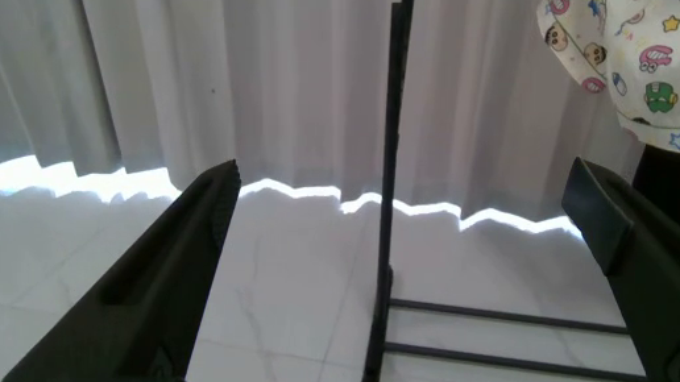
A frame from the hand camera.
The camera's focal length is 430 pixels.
**Question:** Depth of pixel x=293, y=153 from the viewer? I need it in feet. Number only.
**Answer:** 4.9

**Question:** how far is it pixel x=322, y=57 to pixel x=77, y=228
I need it in feet. Number only.
**Answer:** 3.0

**Question:** what depth is pixel x=542, y=66 at
I need it in feet. Number only.
**Answer:** 3.9

**Question:** Looking at this photo, what's the depth of pixel x=430, y=192? I need it in feet. Number only.
**Answer:** 4.8

**Question:** What's the depth of pixel x=227, y=377 in this frame? I need it in feet. Number only.
**Answer:** 3.1

**Question:** Less than 3 feet between the lens and pixel x=322, y=57?
**Answer:** no

